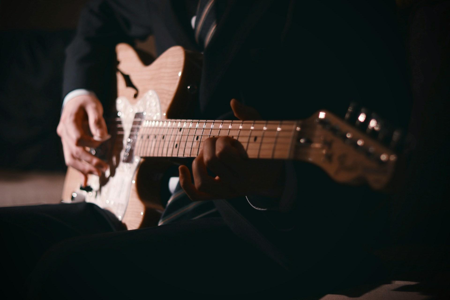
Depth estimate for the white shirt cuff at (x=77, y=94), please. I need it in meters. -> 1.068 m
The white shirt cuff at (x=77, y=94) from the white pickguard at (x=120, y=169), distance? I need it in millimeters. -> 294 mm
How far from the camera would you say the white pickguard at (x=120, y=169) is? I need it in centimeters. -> 93.9 cm
